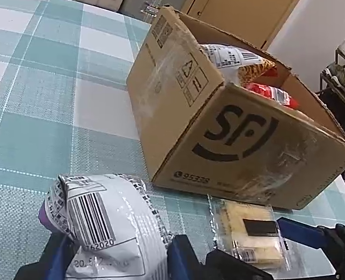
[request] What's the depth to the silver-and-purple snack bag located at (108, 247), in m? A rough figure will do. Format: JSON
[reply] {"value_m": 0.11}
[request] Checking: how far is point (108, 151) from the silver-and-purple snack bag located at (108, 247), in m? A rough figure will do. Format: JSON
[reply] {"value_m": 0.18}
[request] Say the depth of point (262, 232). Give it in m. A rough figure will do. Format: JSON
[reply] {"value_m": 0.27}
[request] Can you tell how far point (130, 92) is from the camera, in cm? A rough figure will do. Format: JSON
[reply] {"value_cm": 38}
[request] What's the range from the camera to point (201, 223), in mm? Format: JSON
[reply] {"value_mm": 273}
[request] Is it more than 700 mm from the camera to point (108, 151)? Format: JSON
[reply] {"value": false}
